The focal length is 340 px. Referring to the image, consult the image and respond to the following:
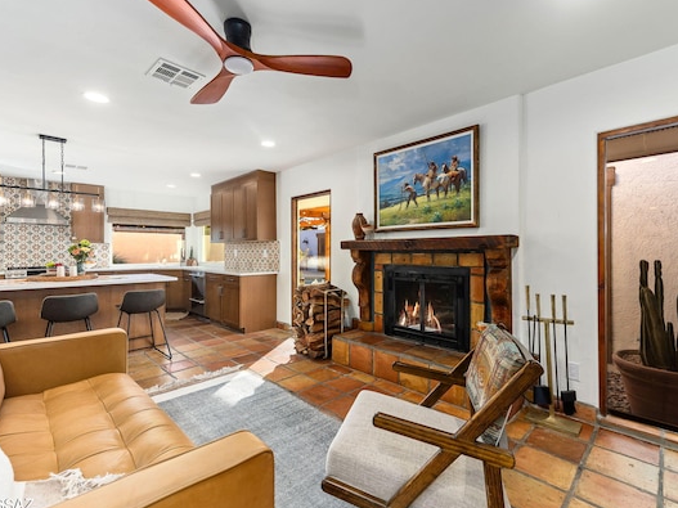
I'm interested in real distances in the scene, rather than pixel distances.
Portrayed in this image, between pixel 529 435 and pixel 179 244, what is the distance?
7.30 metres

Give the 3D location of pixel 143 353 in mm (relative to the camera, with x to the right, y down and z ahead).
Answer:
(-2317, 1172, 3967)

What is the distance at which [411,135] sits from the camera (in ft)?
11.6

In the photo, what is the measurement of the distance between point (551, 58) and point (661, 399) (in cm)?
252

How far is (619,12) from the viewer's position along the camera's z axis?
1852 mm

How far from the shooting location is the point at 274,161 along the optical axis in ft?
15.4

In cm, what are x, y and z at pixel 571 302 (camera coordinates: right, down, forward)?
(172, 36, 256)

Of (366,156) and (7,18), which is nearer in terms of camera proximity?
(7,18)

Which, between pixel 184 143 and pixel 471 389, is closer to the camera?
pixel 471 389

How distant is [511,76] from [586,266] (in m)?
1.48

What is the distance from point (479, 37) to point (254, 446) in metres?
2.40

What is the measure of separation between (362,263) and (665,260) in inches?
101

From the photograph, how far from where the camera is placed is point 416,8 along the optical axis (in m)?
1.80

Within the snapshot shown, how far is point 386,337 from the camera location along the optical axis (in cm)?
360

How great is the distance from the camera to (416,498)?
3.99 ft

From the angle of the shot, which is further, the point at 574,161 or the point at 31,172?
the point at 31,172

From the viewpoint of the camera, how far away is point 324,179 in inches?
179

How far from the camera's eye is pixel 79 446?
135 cm

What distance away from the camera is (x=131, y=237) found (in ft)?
22.6

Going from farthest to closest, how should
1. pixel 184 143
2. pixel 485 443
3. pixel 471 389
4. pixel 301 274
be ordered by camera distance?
pixel 301 274
pixel 184 143
pixel 471 389
pixel 485 443

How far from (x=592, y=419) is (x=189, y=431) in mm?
2811

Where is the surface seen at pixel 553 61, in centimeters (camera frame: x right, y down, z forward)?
(144, -129, 231)

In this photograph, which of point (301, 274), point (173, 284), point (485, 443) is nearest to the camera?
point (485, 443)
